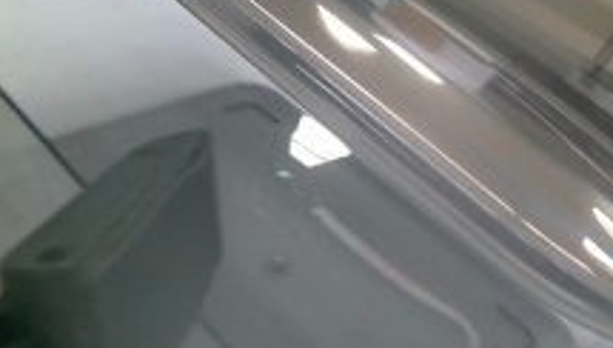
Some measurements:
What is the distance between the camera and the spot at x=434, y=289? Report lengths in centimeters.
26.6 cm.
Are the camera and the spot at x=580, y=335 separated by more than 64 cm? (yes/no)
No.
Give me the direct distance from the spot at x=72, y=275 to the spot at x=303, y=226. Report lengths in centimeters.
21.5 cm.
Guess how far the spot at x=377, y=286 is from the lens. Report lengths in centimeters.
26.2 cm.
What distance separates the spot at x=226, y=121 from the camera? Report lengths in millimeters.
326 mm.
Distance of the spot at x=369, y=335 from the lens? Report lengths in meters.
0.244 m.
